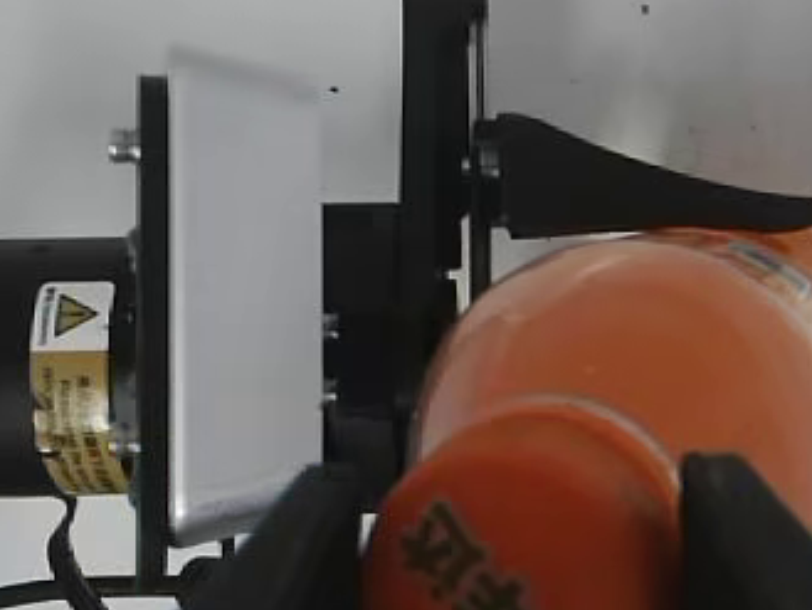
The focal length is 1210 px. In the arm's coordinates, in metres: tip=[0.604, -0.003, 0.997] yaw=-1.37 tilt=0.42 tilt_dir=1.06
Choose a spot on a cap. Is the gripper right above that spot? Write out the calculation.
Cap: pixel (519, 603)
Going straight down, the gripper lands at: (524, 555)
Gap right in the picture ≈ 0.004 m
Gap up in the picture ≈ 0.001 m
Picture right, in the arm's axes = (cos(yaw), sin(yaw)) = (cos(-1.37), sin(-1.37)) = (0.199, -0.980)
Picture up, in the arm's axes = (-sin(yaw), cos(yaw)) = (0.980, 0.199)
Move = gap right × picture right + gap up × picture up = 0.004 × (0.199, -0.980) + 0.001 × (0.980, 0.199) = (0.002, -0.004) m
Goal = tip + move = (0.604, -0.003) + (0.002, -0.004) = (0.606, -0.007) m
Distance to move = √(0.002² + (-0.004)²) = 0.004 m
Lined up (within 0.02 m)? 0.004 < 0.02, so yes
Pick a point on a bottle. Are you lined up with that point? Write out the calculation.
Bottle: pixel (729, 332)
Going straight down, the gripper lands at: (524, 555)
Gap right in the picture ≈ 0.015 m
Gap up in the picture ≈ 0.016 m
Picture right, in the arm's axes = (cos(yaw), sin(yaw)) = (cos(-1.37), sin(-1.37)) = (0.199, -0.980)
Picture up, in the arm's axes = (-sin(yaw), cos(yaw)) = (0.980, 0.199)
Move = gap right × picture right + gap up × picture up = 0.015 × (0.199, -0.980) + 0.016 × (0.980, 0.199) = (0.019, -0.012) m
Goal = tip + move = (0.604, -0.003) + (0.019, -0.012) = (0.623, -0.015) m
Distance to move = √(0.019² + (-0.012)²) = 0.022 m
Lined up (within 0.02 m)? 0.022 ≥ 0.02, so no
